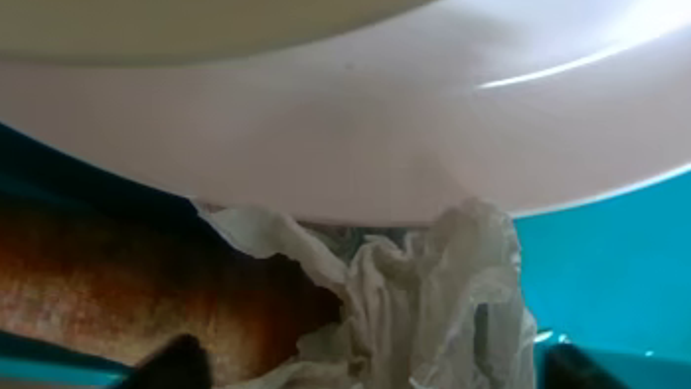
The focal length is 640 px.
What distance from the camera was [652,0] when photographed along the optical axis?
0.096 metres

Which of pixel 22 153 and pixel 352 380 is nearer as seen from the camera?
pixel 352 380

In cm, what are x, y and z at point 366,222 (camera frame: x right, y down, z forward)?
(0.3, 0.4, 10.0)

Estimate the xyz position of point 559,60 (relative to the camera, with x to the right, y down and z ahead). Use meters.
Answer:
(0.035, -0.022, 0.101)

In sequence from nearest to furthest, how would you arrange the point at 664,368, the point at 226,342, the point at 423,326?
the point at 423,326 < the point at 226,342 < the point at 664,368

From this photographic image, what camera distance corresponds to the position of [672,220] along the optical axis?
0.136 m

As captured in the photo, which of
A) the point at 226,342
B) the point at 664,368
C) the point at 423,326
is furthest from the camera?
the point at 664,368

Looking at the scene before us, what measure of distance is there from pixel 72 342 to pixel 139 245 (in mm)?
18

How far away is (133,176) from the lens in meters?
0.092

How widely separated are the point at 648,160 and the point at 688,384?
0.100m

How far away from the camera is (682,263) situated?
0.145 m

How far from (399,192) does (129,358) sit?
0.053m

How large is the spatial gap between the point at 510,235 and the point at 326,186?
1.12 inches

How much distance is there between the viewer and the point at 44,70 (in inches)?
3.40

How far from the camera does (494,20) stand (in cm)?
9.8

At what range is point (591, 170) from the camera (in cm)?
10.0

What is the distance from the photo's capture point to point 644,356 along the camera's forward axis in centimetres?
16.6

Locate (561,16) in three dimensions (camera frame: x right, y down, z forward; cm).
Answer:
(3.4, -2.8, 9.8)

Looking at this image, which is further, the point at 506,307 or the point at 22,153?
the point at 22,153

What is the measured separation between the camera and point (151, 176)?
0.304ft

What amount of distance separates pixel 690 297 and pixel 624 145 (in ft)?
0.242

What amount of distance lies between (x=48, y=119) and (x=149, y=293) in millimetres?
34
